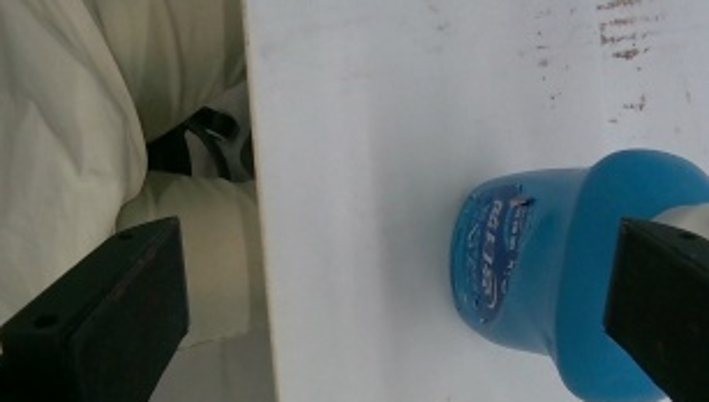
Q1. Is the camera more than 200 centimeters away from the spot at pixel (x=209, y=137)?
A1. nope

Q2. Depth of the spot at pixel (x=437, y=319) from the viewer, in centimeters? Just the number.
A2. 30.6

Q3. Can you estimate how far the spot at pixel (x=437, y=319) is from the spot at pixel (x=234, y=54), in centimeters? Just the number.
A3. 31.4

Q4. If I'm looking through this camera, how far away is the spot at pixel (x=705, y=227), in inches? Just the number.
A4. 4.5

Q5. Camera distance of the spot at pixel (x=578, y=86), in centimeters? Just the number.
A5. 32.0

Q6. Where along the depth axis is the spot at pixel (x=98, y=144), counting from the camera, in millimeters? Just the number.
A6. 382

